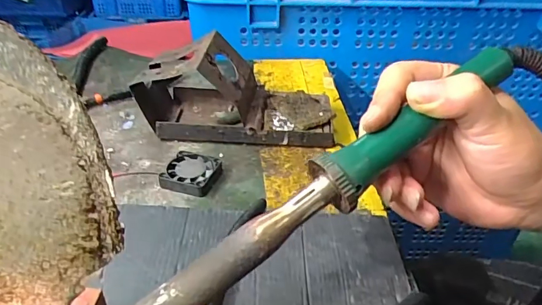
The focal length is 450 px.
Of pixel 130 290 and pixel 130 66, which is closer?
pixel 130 290

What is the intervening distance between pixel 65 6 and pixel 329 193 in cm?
181.8

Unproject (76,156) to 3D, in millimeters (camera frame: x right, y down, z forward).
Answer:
(-86, 2, 200)

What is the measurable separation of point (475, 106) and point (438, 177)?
0.071m

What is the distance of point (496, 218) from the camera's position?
10.60 inches

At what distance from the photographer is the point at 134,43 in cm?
176.3

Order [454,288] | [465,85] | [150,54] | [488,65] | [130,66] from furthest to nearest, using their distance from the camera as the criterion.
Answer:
[150,54]
[130,66]
[454,288]
[488,65]
[465,85]

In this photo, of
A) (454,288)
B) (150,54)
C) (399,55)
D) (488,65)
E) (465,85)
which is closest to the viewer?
(465,85)

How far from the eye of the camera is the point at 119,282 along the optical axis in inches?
10.82

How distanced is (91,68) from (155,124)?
0.503ft

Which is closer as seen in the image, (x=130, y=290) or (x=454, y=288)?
(x=130, y=290)

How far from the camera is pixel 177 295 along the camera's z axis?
0.203m

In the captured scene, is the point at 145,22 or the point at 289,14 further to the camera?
the point at 145,22

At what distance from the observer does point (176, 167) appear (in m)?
0.371

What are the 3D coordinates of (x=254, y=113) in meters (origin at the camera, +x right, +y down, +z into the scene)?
(-0.015, -0.035, 0.411)

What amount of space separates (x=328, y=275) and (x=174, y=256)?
0.333 feet

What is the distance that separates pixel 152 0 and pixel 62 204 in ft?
5.610

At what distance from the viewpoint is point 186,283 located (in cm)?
20.5

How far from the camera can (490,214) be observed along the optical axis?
270 millimetres

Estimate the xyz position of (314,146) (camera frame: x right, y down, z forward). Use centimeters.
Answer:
(4.0, -0.5, 41.1)

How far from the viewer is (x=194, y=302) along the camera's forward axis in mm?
204

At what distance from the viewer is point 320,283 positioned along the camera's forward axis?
0.286m

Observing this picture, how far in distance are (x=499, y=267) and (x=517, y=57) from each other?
257mm
